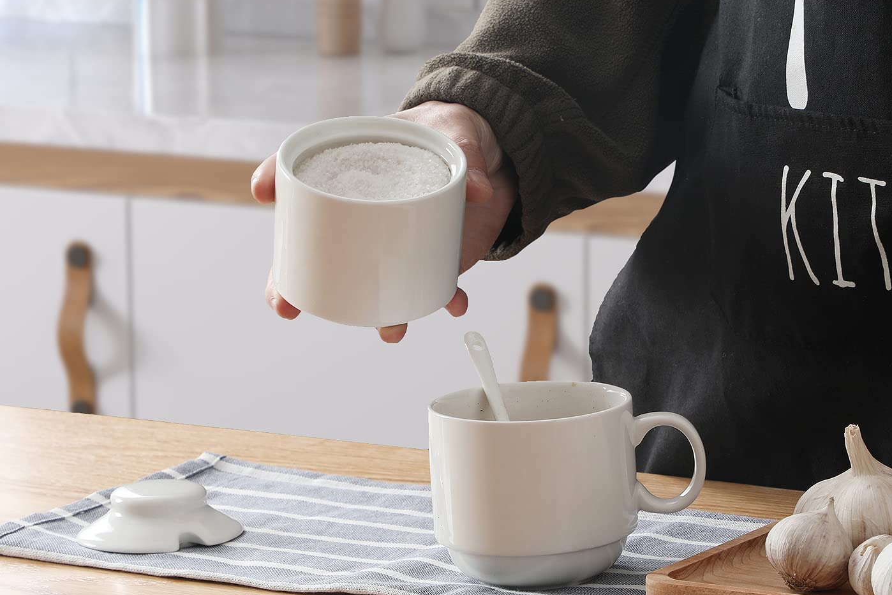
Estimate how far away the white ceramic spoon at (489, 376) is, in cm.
180.0
